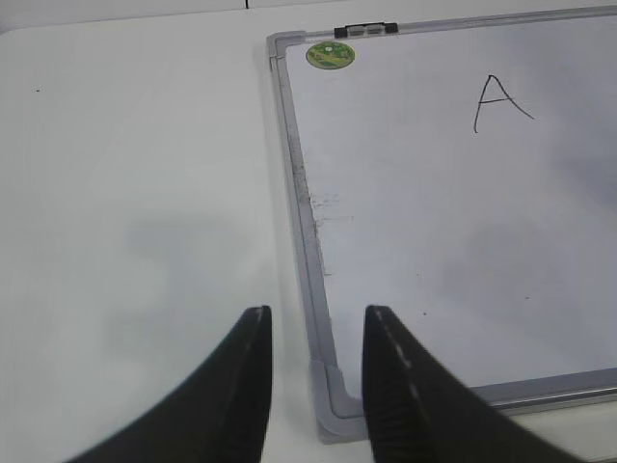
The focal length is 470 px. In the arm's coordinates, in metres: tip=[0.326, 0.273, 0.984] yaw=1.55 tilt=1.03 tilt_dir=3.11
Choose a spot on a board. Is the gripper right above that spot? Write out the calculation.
Board: at (453, 159)
Where the gripper would land: below the picture
Gap right in the picture ≈ 0.132 m
Gap up in the picture ≈ 0.268 m
Picture right, in the arm's axes = (cos(yaw), sin(yaw)) = (cos(1.55), sin(1.55)) = (0.021, 1.000)
Picture up, in the arm's axes = (-sin(yaw), cos(yaw)) = (-1.000, 0.021)
Move = gap right · picture right + gap up · picture up = 0.132 · (0.021, 1.000) + 0.268 · (-1.000, 0.021) = (-0.265, 0.138) m
Goal = tip + move = (0.326, 0.273) + (-0.265, 0.138) = (0.061, 0.411) m
Length of the move = √((-0.265)² + 0.138²) = 0.299 m
Lined up (within 0.02 m)? 0.299 ≥ 0.02, so no
